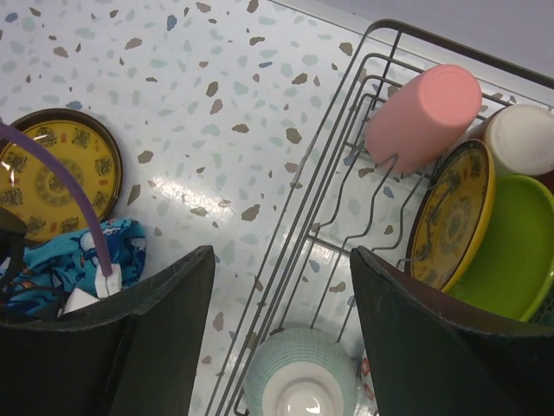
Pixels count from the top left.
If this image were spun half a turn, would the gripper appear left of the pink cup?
no

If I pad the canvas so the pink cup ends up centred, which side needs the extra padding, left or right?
right

